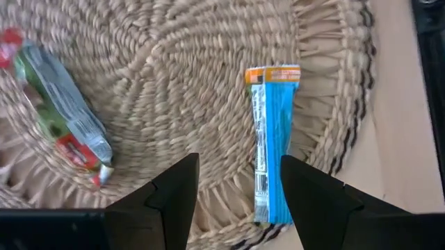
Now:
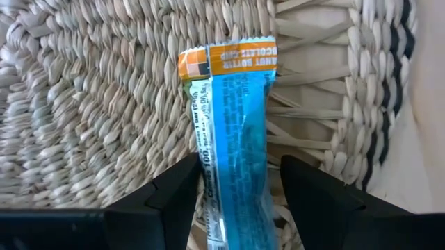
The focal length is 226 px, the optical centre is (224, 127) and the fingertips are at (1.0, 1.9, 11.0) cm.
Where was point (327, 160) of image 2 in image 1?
[321, 142]
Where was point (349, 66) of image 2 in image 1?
[337, 90]
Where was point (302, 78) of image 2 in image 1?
[311, 94]
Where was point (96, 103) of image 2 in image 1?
[194, 93]
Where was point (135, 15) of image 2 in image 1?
[224, 48]
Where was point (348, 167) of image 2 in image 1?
[332, 147]
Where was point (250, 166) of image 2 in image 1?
[283, 129]
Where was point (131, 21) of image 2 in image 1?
[221, 50]
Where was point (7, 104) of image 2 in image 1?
[143, 87]
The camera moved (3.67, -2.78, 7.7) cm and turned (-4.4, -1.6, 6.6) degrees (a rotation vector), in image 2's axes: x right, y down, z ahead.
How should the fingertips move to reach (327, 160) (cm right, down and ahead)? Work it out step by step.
Same point in image 1: (321, 142)
Lens distortion: small
Corrected for the turn = (321, 142) rotated by (4.4, 1.6, -6.6) degrees = (329, 113)
Parallax in y = 113 - 160 = -47 px
Pixels from centre = 113 - 127 = -14 px
Depth = (focal length * move down - pixels from centre * move ahead) / parallax = (226 * (-2.78) - (-14) * 7.7) / (-47) = (-628.28 - (-107.8)) / (-47) = -520.48 / (-47) = 11.1 cm
Right of the camera = (x - centre x) * depth / focal length = (327 - 224) * 11.1 / 226 = 5.1 cm
Down from the camera = (y - centre y) * depth / focal length = (160 - 127) * 11.1 / 226 = 1.6 cm
Offset = (right, down, depth) - fingertips = (5.1, 1.6, 11.1) - (1.0, 1.9, 11.0) = (4.1, -0.3, 0.1) cm
Between the fingers? maybe
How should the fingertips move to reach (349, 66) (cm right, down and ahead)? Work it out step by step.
Same point in image 1: (337, 90)
Lens distortion: small
Corrected for the turn = (337, 90) rotated by (4.4, 1.6, -6.6) degrees = (341, 58)
Parallax in x = 341 - 349 = -8 px, too small to triangulate
Depth ≈ 10.2 cm
Right of the camera = (x - centre x) * depth / focal length = (349 - 224) * 10.2 / 226 = 5.6 cm
Down from the camera = (y - centre y) * depth / focal length = (66 - 127) * 10.2 / 226 = -2.8 cm
Offset = (right, down, depth) - fingertips = (5.6, -2.8, 10.2) - (1.0, 1.9, 11.0) = (4.6, -4.7, -0.8) cm
Between the fingers? no
